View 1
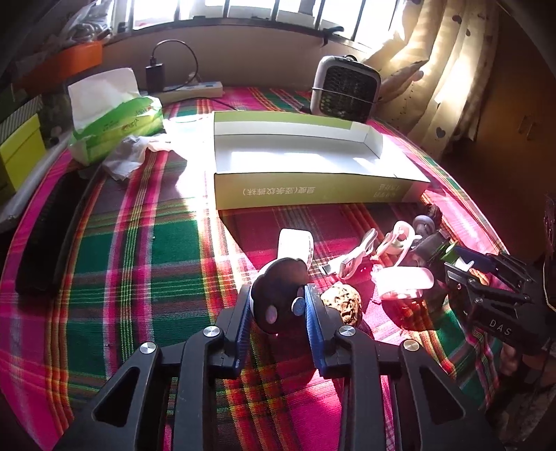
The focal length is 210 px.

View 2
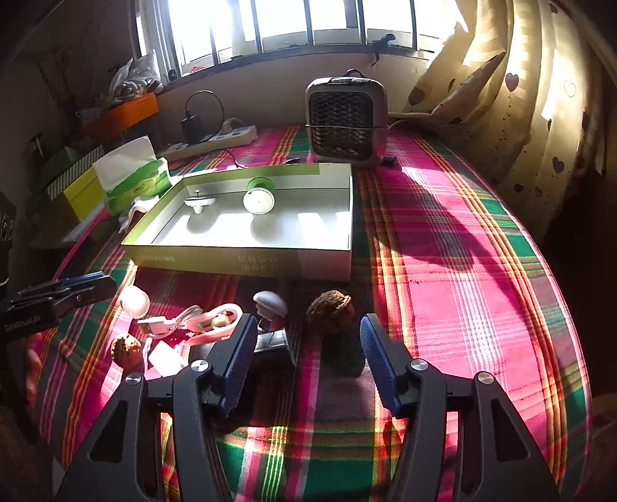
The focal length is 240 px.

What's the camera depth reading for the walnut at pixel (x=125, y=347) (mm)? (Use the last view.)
Approximately 138 mm
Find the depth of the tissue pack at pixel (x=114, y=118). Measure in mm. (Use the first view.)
Approximately 191 mm
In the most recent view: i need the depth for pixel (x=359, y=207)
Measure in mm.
Approximately 256 mm
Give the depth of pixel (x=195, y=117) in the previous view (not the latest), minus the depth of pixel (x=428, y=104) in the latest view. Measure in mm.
-132 mm
